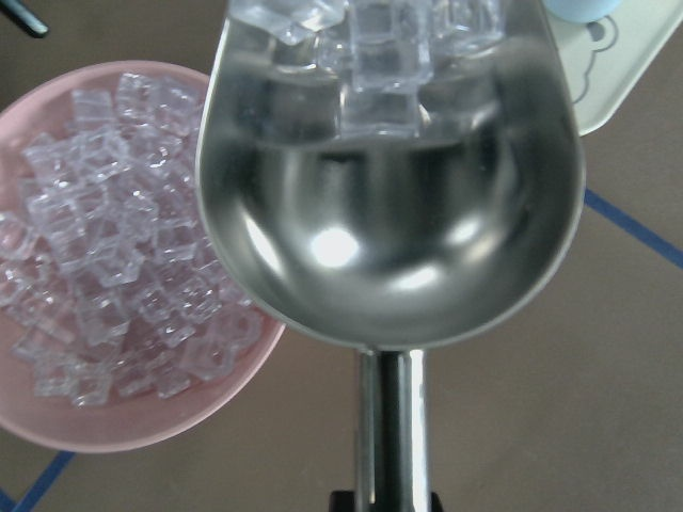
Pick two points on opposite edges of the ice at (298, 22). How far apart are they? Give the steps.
Actual span ≈ 2.9 cm
Edge pixels: (242, 22), (339, 22)
Span in the image = 339 - 242 = 97 px
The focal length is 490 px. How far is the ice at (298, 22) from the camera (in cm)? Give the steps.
Distance from the camera = focal length · actual span / span in the image = 490 · 2.9 / 97 = 14.6 cm
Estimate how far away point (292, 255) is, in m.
0.141
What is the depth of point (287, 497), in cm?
31.4
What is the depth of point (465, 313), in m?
0.132
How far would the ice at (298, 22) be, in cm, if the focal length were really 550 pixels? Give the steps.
Distance from the camera = focal length · actual span / span in the image = 550 · 2.9 / 97 = 16.4 cm
